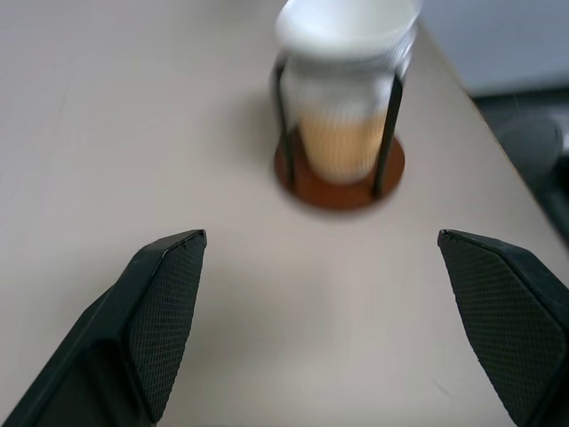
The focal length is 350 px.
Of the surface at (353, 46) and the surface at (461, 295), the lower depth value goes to the surface at (461, 295).
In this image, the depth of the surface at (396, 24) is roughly 18.0 cm.
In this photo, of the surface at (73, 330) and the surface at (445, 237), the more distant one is the surface at (445, 237).
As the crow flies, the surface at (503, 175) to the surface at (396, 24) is 16.0 cm.
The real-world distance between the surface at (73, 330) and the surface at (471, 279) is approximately 8.7 cm.
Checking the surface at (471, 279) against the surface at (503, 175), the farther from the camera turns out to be the surface at (503, 175).
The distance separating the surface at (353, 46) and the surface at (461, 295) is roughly 13.7 cm.
